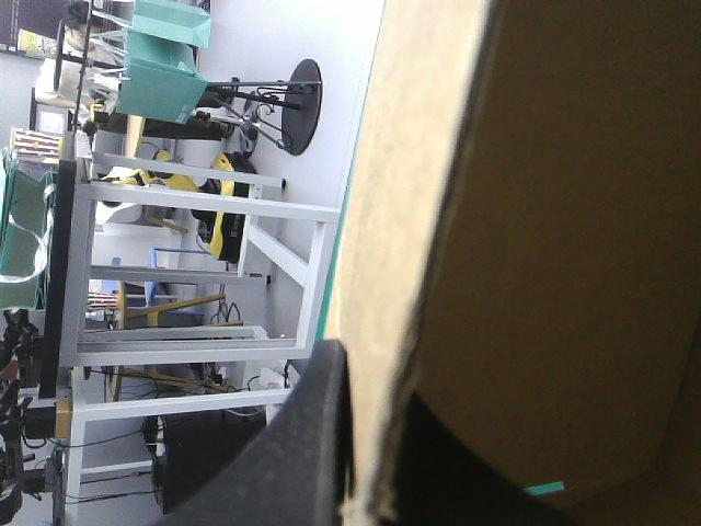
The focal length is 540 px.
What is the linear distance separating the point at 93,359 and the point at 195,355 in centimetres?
39.6

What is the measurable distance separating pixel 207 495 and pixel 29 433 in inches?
89.62

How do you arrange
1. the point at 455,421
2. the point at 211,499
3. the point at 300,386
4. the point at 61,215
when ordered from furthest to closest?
the point at 61,215, the point at 455,421, the point at 300,386, the point at 211,499

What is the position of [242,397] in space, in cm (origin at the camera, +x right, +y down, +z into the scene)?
(-41.7, 65.1, 219.5)

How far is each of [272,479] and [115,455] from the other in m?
2.57

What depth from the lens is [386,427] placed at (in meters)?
0.08

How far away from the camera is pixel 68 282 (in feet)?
6.38

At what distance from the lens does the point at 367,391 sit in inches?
3.60

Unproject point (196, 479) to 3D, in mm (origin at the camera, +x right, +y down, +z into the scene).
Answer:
(-606, 988, 2217)

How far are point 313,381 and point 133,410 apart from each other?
2.17 metres

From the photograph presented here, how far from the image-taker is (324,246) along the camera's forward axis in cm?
252.3

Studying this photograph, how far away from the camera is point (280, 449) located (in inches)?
2.98

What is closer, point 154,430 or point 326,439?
point 326,439

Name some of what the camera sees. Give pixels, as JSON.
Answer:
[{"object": "board", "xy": [548, 219]}]

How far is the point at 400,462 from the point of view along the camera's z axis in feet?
0.23

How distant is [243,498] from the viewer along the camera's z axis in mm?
63

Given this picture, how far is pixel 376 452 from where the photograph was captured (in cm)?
7.5

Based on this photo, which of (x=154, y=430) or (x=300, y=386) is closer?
(x=300, y=386)
